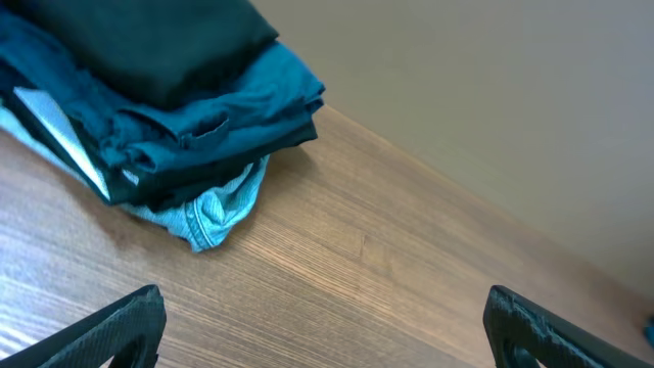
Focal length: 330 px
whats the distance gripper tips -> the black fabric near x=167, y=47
21.9cm
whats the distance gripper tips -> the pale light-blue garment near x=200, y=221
17.8cm
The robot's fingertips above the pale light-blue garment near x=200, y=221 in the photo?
no
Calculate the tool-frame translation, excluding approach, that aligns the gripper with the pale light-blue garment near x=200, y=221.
9.4cm left and 6.1cm down
